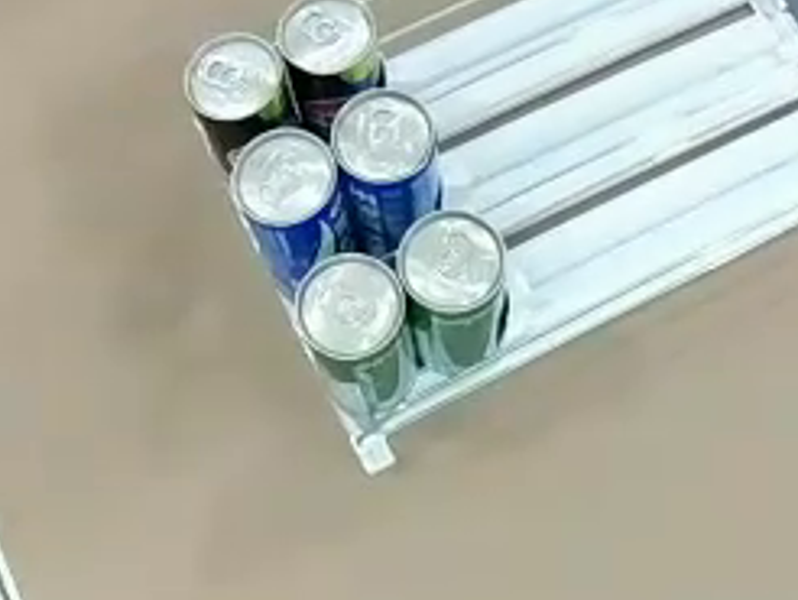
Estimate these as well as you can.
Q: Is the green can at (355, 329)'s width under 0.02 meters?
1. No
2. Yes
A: 1.
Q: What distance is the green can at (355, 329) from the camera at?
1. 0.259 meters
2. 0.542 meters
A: 2.
